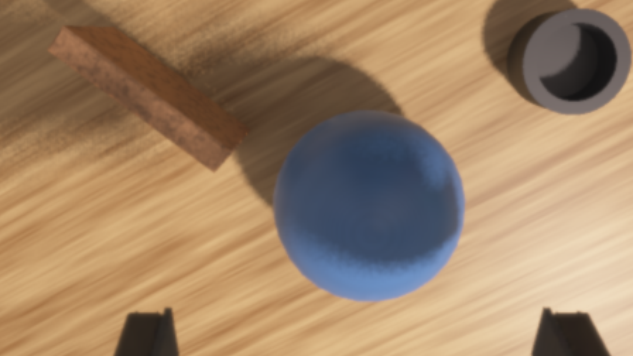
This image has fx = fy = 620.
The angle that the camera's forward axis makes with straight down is 13 deg.
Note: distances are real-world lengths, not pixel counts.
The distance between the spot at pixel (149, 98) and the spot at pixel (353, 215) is 0.06 meters.
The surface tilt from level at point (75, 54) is 0 deg.
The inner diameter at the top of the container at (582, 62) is 0.02 meters.
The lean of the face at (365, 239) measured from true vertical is 83 deg.
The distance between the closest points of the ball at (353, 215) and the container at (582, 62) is 0.03 meters.
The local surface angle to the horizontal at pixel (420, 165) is 48 deg.
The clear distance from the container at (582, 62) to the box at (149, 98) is 0.09 meters.
